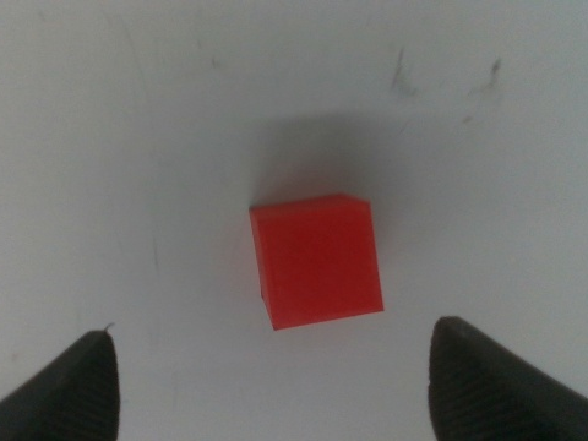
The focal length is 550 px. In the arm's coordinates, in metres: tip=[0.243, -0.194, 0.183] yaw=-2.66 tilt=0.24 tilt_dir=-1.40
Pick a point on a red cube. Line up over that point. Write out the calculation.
Red cube: at (315, 260)
Where the gripper would land: (248, 235)
Error right in the picture: about 0.026 m
Error up in the picture: about -0.006 m
Picture right, in the arm's axes = (cos(yaw), sin(yaw)) = (cos(-2.66), sin(-2.66)) = (-0.886, -0.463)
Picture up, in the arm's axes = (-sin(yaw), cos(yaw)) = (0.463, -0.886)
Move = error right * picture right + error up * picture up = 0.026 * (-0.886, -0.463) + (-0.006) * (0.463, -0.886) = (-0.026, -0.007) m
Target = tip + move = (0.243, -0.194) + (-0.026, -0.007) = (0.217, -0.201) m
Length of the move = sqrt((-0.026)^2 + (-0.007)^2) = 0.027 m
Lined up before the move (within 0.02 m)? 0.027 >= 0.02, so no
